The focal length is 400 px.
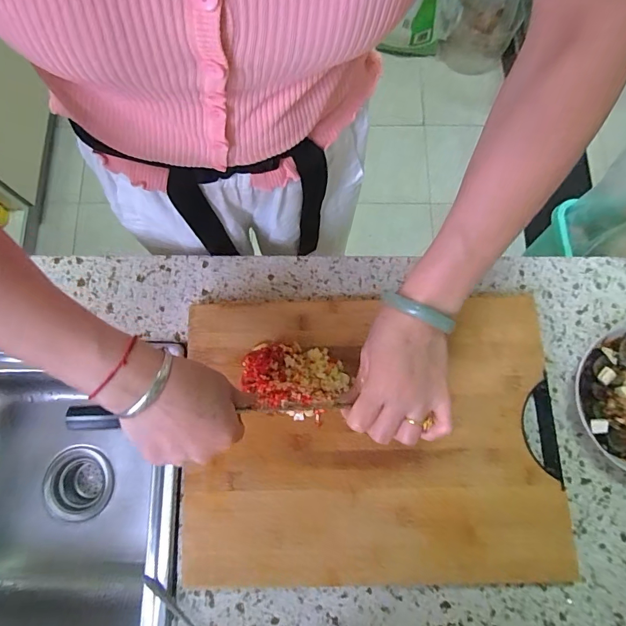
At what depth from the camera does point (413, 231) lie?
1380 mm

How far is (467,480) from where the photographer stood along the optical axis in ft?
1.447

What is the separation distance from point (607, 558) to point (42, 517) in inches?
30.58

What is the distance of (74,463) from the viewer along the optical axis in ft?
2.118

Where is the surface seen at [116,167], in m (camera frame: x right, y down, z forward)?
(-0.192, -0.142, 0.374)

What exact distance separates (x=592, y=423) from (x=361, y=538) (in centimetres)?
27.6

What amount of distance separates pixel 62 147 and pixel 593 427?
1598 millimetres

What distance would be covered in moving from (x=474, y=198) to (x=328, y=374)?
22.4 centimetres

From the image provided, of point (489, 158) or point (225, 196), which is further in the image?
point (225, 196)

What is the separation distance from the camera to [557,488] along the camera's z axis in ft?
1.480

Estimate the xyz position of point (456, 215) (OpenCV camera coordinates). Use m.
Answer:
(0.113, -0.079, 0.336)

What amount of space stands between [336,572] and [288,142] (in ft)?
1.348

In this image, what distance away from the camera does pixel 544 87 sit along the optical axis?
0.283 meters

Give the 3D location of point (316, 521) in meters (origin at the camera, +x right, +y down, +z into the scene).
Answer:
(0.002, 0.214, 0.421)

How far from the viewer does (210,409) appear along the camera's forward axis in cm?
29.9

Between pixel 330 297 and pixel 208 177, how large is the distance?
0.676 ft

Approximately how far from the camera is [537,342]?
0.475m

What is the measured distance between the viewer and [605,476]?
480mm

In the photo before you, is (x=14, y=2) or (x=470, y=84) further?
(x=470, y=84)

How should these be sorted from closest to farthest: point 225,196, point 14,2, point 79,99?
point 14,2, point 79,99, point 225,196

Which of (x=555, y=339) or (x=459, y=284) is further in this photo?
(x=555, y=339)

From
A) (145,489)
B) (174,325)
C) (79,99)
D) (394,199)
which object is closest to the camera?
(79,99)

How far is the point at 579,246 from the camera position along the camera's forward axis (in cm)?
61.7
